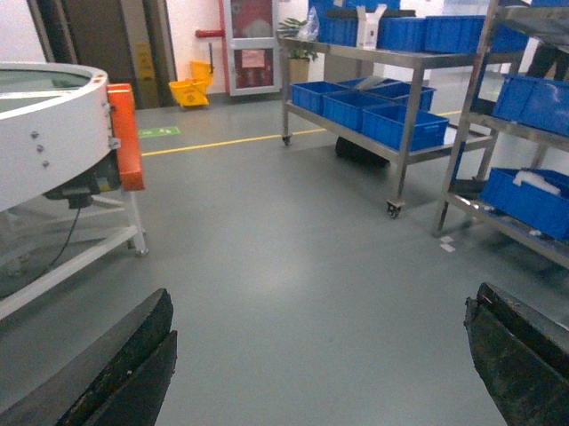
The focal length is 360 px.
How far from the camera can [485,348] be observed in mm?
96

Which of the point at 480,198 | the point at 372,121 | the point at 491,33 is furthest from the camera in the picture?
the point at 372,121

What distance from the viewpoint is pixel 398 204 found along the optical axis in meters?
2.138

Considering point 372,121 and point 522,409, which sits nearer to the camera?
point 522,409

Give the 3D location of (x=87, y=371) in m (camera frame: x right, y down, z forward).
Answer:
(-0.040, 0.030, 0.070)

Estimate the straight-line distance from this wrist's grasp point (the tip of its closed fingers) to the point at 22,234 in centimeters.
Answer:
204.3

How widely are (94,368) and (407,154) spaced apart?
207.6 centimetres

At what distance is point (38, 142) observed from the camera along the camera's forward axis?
105.8 centimetres

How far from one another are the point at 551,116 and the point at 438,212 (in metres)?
0.700

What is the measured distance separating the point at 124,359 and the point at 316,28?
9.739ft

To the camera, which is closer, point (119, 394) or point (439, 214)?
point (119, 394)

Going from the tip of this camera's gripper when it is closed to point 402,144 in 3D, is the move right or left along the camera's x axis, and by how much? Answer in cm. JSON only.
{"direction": "right", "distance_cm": 60.2}

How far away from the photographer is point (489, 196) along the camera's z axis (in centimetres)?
177.1

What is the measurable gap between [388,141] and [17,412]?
7.347 feet

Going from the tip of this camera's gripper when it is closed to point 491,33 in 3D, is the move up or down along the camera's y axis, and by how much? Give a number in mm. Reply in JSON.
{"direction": "up", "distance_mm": 805}

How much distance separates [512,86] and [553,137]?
1.023 ft

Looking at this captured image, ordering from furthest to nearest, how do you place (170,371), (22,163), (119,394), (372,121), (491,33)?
(372,121) → (491,33) → (22,163) → (170,371) → (119,394)

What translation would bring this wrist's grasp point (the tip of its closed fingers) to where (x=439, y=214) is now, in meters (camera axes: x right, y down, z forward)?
(0.795, -0.057, 1.848)

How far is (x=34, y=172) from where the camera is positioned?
105.4 cm

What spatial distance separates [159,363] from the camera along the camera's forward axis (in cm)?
9.0

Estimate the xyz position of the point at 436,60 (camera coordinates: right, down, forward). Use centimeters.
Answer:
(72.2, -80.2, 178.6)

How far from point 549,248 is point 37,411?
5.804 feet

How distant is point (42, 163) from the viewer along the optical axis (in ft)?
3.520

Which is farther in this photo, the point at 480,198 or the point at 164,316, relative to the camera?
the point at 480,198

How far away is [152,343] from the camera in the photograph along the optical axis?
87 mm

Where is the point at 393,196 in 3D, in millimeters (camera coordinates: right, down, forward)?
(609, -145, 2153)

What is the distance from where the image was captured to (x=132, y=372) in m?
0.080
